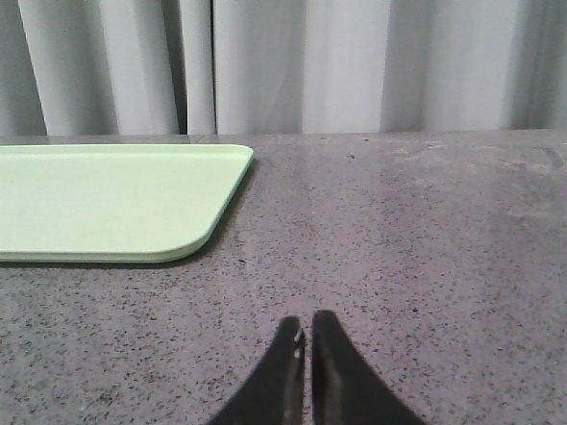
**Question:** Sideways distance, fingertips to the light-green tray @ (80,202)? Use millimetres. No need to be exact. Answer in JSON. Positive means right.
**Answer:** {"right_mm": -208}

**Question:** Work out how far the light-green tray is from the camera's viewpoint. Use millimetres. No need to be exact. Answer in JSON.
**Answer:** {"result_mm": 430}

